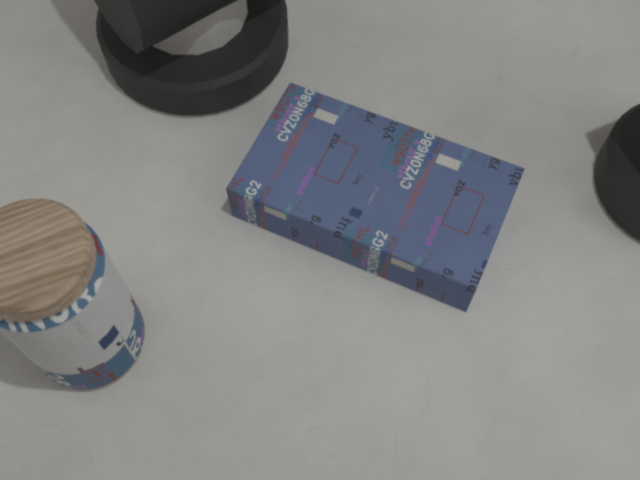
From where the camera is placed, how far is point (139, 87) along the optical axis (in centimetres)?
53.1

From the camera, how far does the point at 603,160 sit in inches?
19.87

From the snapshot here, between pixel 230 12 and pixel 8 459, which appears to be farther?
pixel 230 12

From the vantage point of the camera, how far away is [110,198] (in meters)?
0.520

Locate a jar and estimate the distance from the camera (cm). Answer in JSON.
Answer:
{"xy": [64, 296], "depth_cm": 35.7}

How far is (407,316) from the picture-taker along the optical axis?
479 mm

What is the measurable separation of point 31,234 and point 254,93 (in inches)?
9.04

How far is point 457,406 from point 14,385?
266 mm

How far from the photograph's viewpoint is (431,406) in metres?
0.453

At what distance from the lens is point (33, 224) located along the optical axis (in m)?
0.371

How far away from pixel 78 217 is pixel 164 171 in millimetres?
160

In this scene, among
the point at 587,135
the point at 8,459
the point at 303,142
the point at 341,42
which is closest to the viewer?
the point at 8,459

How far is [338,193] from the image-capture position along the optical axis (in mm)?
478

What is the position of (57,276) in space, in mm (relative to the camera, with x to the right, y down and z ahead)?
(-123, 17, 358)

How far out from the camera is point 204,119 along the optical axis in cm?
55.0

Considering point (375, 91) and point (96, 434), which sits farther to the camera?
point (375, 91)

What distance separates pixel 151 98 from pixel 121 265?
12.4 cm

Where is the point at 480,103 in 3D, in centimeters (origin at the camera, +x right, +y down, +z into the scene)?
(11.7, -10.0, 55.6)
